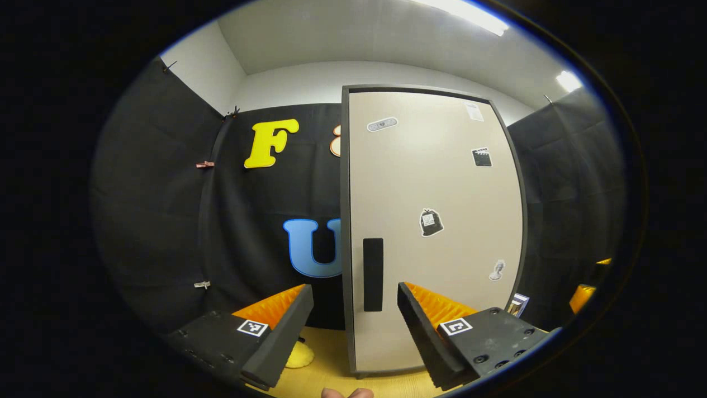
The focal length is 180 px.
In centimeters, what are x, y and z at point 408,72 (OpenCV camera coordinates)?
(41.4, -107.3, 97.4)

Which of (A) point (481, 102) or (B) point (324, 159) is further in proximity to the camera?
(B) point (324, 159)

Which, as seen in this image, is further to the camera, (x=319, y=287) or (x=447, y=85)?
(x=447, y=85)

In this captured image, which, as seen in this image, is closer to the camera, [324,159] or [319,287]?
[319,287]

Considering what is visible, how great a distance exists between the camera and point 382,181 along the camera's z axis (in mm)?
302

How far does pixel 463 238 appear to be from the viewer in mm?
267

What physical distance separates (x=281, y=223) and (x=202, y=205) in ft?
1.545

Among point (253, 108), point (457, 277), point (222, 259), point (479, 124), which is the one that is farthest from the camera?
point (253, 108)

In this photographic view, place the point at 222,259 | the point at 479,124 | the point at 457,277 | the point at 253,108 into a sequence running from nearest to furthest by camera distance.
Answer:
1. the point at 457,277
2. the point at 479,124
3. the point at 222,259
4. the point at 253,108

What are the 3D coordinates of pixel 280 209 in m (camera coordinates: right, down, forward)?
(-0.325, 0.052, 0.747)

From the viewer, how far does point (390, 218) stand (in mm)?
290

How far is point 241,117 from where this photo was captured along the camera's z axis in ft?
2.785

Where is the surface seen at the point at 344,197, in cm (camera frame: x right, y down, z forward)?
(-1.5, -0.3, 30.3)

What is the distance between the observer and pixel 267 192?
2.497 ft

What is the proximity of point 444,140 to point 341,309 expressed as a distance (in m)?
0.812

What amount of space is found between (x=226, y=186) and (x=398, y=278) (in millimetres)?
893

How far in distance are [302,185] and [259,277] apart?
53.6 centimetres

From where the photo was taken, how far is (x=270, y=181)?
773 mm

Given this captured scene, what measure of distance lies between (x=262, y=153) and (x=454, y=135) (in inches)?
33.21

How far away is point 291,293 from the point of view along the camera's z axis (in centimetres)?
12.0

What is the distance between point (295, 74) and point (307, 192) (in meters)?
1.066

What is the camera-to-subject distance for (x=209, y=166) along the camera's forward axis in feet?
2.385

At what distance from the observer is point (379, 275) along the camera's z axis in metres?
0.254
